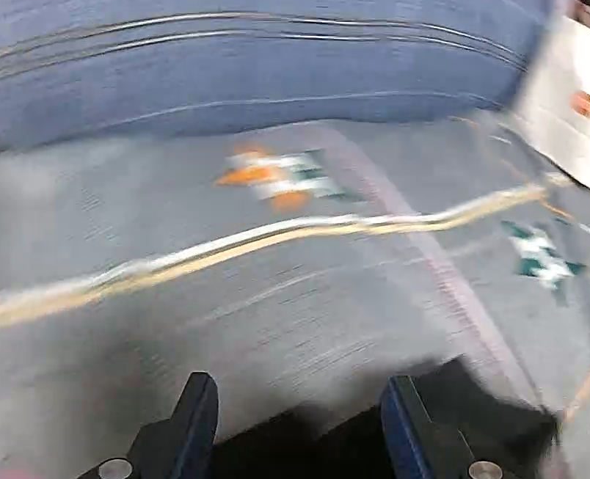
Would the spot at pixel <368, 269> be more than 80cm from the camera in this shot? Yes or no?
No
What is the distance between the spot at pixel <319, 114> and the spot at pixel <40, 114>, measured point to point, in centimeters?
27.9cm
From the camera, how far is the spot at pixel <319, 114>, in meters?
0.467m
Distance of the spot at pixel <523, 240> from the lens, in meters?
0.416m
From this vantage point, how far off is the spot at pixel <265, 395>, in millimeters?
236mm
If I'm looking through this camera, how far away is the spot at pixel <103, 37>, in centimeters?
28.6cm
